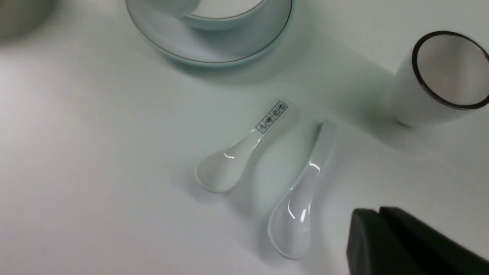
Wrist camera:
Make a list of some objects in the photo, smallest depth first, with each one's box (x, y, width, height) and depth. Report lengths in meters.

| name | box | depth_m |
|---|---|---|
| white ceramic spoon | [268, 121, 69, 138] | 0.317 |
| white ceramic spoon | [195, 97, 102, 96] | 0.320 |
| white cup | [390, 31, 99, 96] | 0.325 |
| white plate | [126, 0, 168, 68] | 0.362 |

